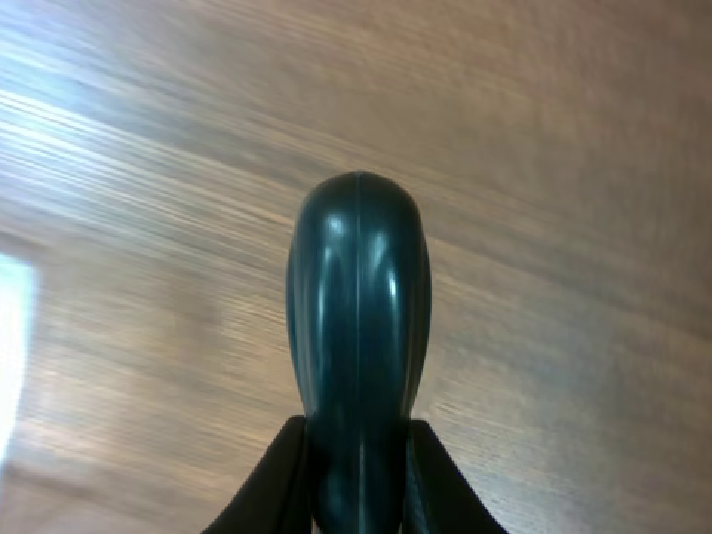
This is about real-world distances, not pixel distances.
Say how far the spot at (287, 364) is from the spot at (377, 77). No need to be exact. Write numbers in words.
Thirteen centimetres

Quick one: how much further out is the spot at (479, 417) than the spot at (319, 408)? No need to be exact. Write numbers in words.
Thirteen centimetres

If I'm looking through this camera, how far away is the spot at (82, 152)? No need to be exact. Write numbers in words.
Twenty centimetres

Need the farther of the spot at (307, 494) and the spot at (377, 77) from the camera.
The spot at (377, 77)

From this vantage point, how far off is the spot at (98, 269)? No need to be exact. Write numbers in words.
Twenty-one centimetres

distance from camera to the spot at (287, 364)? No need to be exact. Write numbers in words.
Twenty-one centimetres

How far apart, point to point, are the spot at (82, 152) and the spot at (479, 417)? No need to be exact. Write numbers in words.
Twenty-one centimetres

